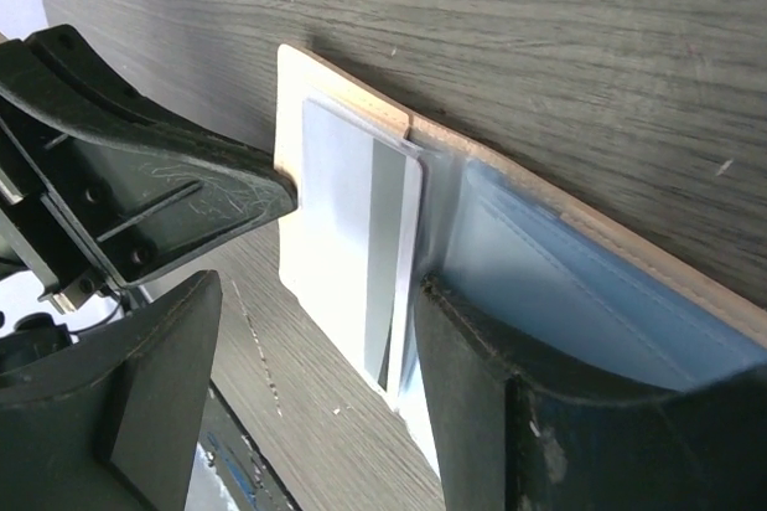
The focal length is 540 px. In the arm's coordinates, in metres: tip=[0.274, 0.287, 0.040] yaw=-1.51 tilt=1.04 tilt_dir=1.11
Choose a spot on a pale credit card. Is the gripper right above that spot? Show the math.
Pale credit card: at (351, 213)
Spot straight below the gripper: (381, 261)
Offset right in the image ≈ -0.013 m
Offset up in the image ≈ 0.012 m
Image right, in the arm's axes = (cos(yaw), sin(yaw)) = (cos(-1.51), sin(-1.51)) = (0.061, -0.998)
Image up, in the arm's axes = (-sin(yaw), cos(yaw)) = (0.998, 0.061)
Move = offset right × image right + offset up × image up = -0.013 × (0.061, -0.998) + 0.012 × (0.998, 0.061) = (0.011, 0.014) m
Goal = tip + move = (0.274, 0.287) + (0.011, 0.014) = (0.285, 0.301) m
Length of the move = √(0.011² + 0.014²) = 0.018 m
Lined up (within 0.02 m)? 0.018 < 0.02, so yes
